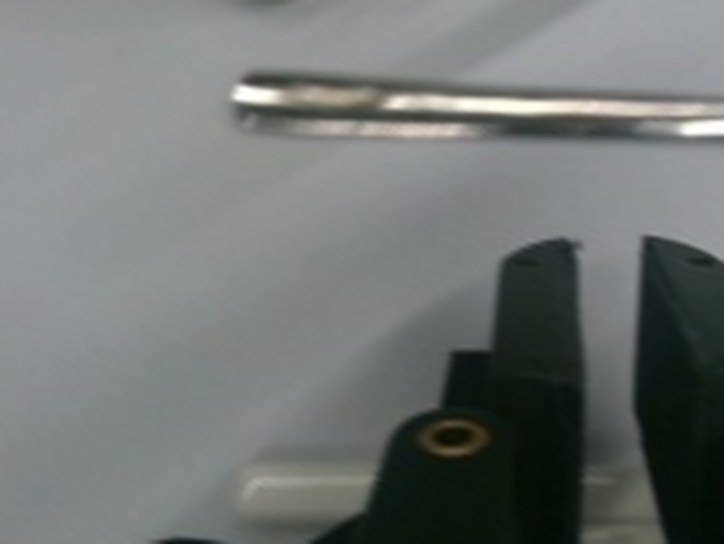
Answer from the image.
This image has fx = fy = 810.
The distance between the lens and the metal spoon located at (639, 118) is 5.1 inches.
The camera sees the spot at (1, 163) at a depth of 5.9 inches.
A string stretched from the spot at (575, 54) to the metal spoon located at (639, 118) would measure 0.7 inches.
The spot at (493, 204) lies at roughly 5.1 inches from the camera.
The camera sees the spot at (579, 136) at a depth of 5.1 inches.
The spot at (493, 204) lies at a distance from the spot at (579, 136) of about 0.7 inches.
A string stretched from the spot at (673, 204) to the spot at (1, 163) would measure 4.4 inches.
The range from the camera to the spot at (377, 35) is 5.7 inches.
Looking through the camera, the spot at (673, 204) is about 4.8 inches away.
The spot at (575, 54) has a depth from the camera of 5.4 inches.
